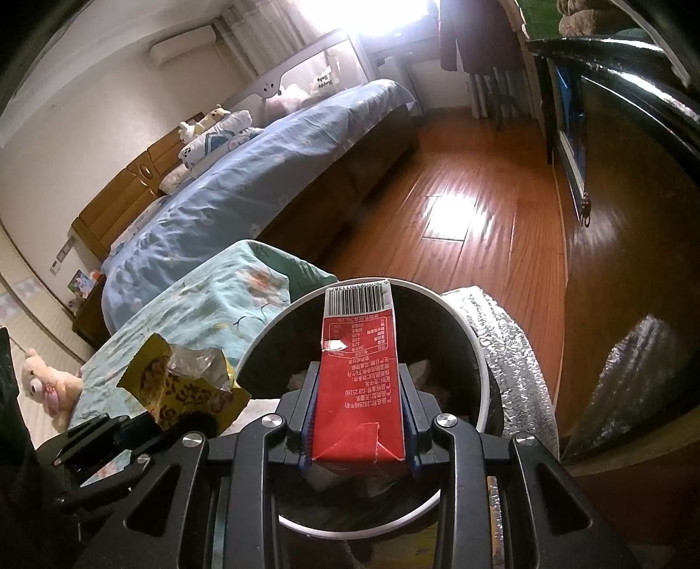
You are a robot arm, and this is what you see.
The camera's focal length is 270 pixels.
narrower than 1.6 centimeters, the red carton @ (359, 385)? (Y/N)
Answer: N.
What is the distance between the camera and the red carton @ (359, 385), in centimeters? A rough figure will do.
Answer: Roughly 10 centimeters.
